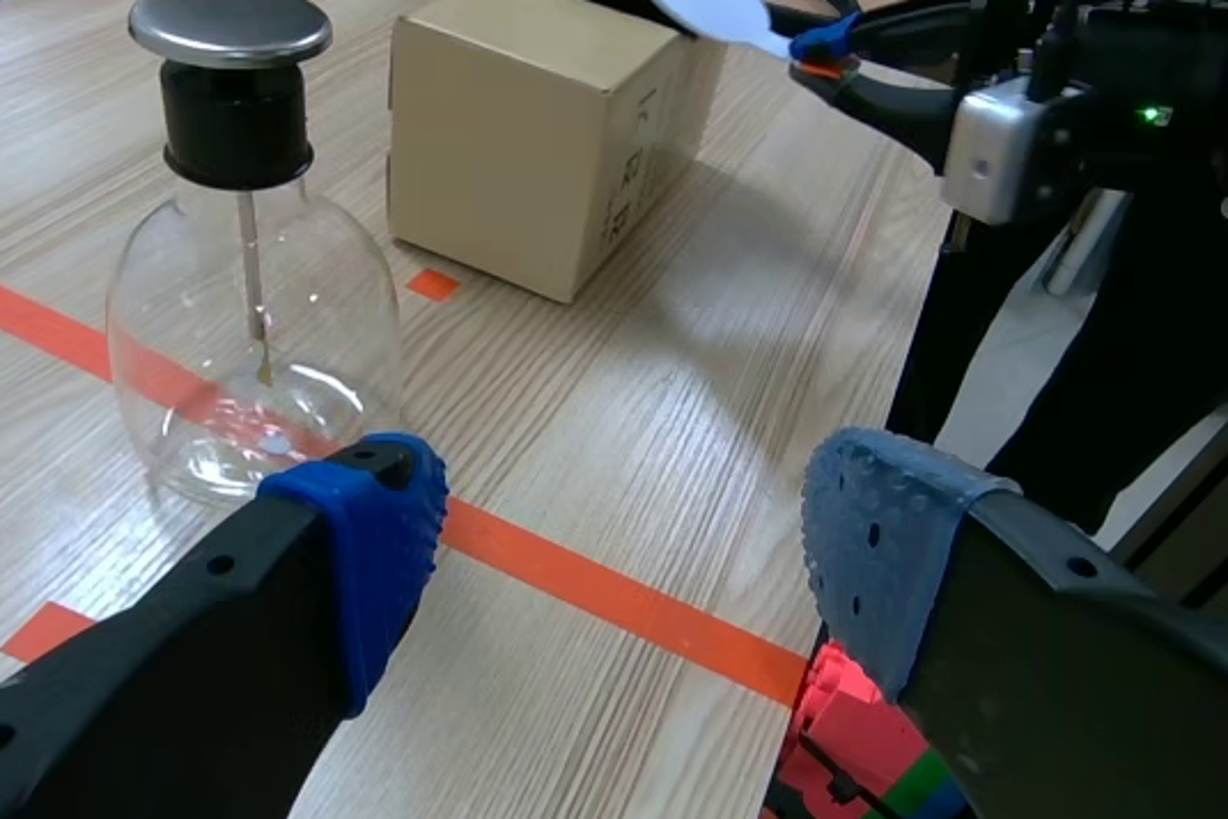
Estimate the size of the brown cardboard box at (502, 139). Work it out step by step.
True size ≈ 13.5 cm
Opposite edges: (413, 241), (614, 12)
Size in the image = sqrt((614 - 413)^2 + (241 - 12)^2) = 305 px
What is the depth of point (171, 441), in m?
0.282
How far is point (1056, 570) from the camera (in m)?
0.089
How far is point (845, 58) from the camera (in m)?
0.397
